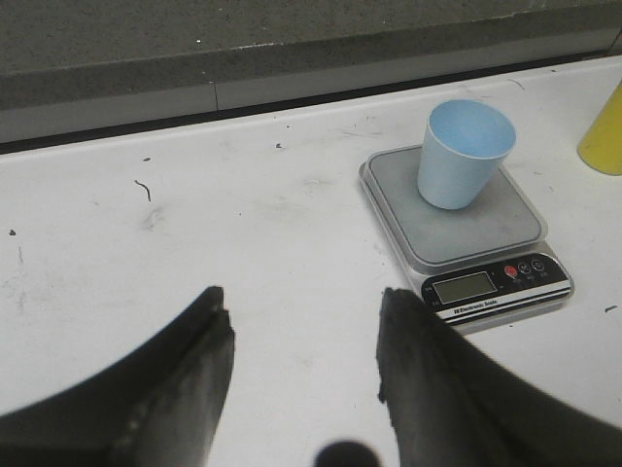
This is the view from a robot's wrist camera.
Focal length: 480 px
Question: does the point at (176, 188) sit closer to the lens than the point at (101, 343) does
Answer: No.

Question: distance camera the point at (296, 107)
Answer: 61.1 centimetres.

Question: Which is the closer of the two, the point at (125, 410) or the point at (543, 327)?
Answer: The point at (125, 410).

Question: Q: distance between the point at (508, 208) and the point at (5, 65)?
Answer: 50.2 centimetres.

Question: is the point at (5, 65) closer than 32 centimetres to the camera
Answer: No.

Question: What's the depth of the point at (508, 208) in this frame?
Answer: 46.5 centimetres.

